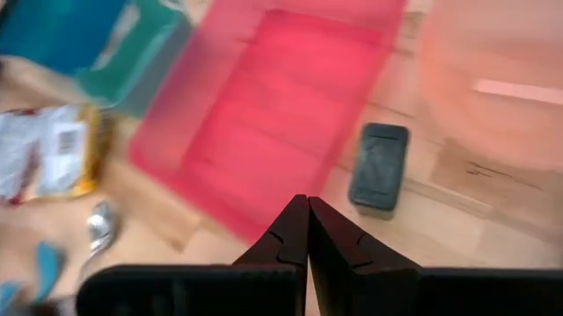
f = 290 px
Prompt: Checking: how far is the surface at (167, 70) from the surface at (517, 31) in mm? Roughly is fine. Reply in plain English.
Response: That's roughly 357 mm.

Prompt: Figure out whether the surface at (167, 70) or the surface at (517, 31) is nearer the camera. Reply in plain English.
Response: The surface at (517, 31), it seems.

Prompt: I'm trying to figure out how much farther back the surface at (320, 99) is than the surface at (494, 221). Any idea in mm? Roughly is fine. Reply in plain English.
Response: About 79 mm.

Prompt: Figure out whether the surface at (260, 178) or the surface at (274, 243) is nearer the camera. Reply in plain English.
Response: Closer: the surface at (274, 243)

